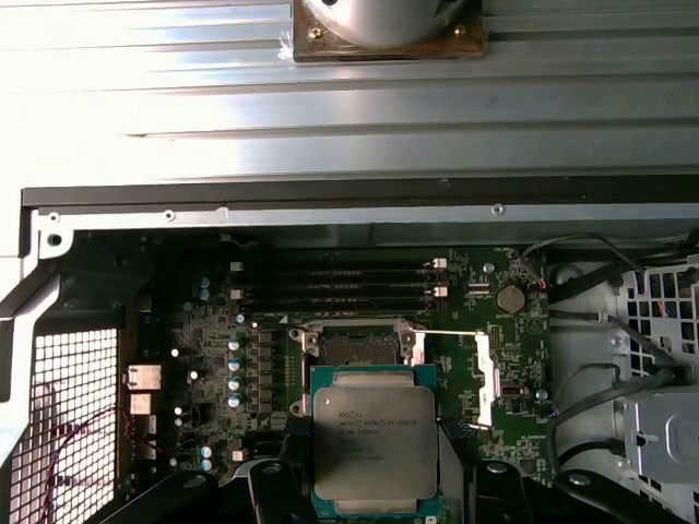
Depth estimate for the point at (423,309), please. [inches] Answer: Maybe 12.7 inches.
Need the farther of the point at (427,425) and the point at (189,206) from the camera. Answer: That would be the point at (189,206).
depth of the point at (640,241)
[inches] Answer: Maybe 12.1 inches.
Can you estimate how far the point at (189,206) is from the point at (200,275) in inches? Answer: Roughly 6.2 inches in a straight line.
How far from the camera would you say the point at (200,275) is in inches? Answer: I'd say 12.9 inches.
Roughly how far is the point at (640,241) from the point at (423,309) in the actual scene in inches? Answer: 6.4 inches
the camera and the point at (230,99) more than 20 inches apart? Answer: no
